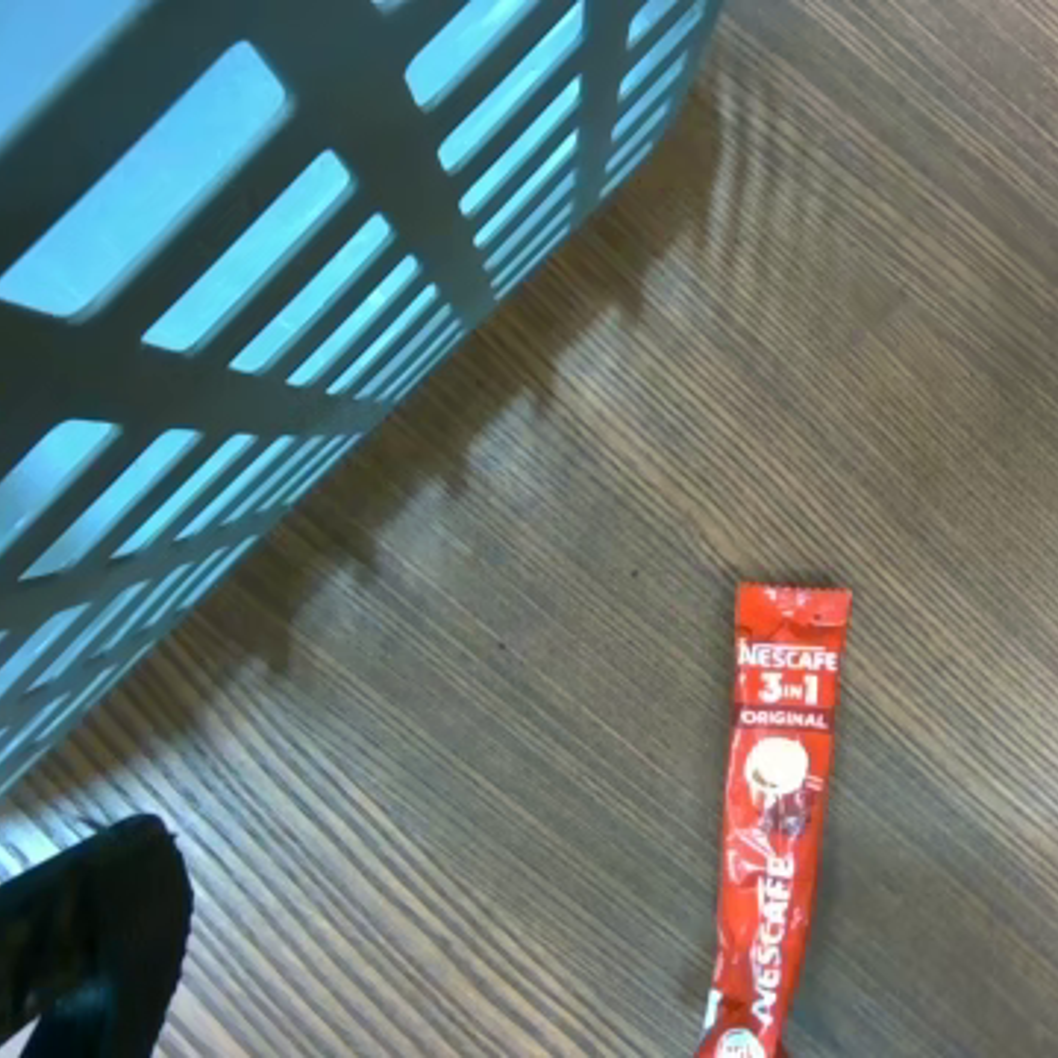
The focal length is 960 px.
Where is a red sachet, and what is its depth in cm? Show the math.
Location: (792, 618)
Endpoints: (725, 819), (822, 829)
Apparent size = √((822 − 725)² + (829 − 819)²) = 98 px
Physical size ≈ 2.8 cm
Depth = focal length × physical size ÷ apparent size = 960 × 2.8 ÷ 98 = 27.4 cm
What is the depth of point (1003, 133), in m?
0.293
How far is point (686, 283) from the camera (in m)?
0.289
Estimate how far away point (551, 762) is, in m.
0.289
